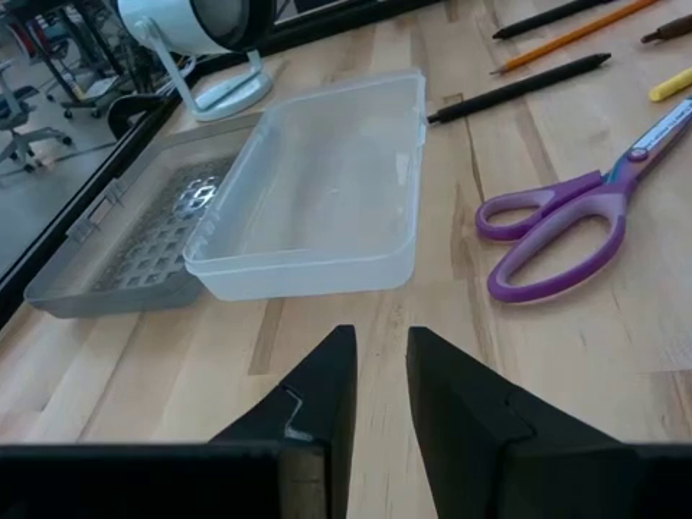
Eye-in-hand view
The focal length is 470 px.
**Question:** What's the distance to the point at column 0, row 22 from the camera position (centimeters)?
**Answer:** 351.9cm

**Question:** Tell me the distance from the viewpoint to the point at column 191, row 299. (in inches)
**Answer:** 11.8in

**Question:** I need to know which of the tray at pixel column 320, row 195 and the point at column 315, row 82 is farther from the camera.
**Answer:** the point at column 315, row 82

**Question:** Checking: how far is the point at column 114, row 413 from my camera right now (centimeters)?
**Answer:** 25.6cm

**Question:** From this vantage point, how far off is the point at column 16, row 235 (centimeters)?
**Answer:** 281.2cm

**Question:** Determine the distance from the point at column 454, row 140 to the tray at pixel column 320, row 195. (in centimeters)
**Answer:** 10.8cm

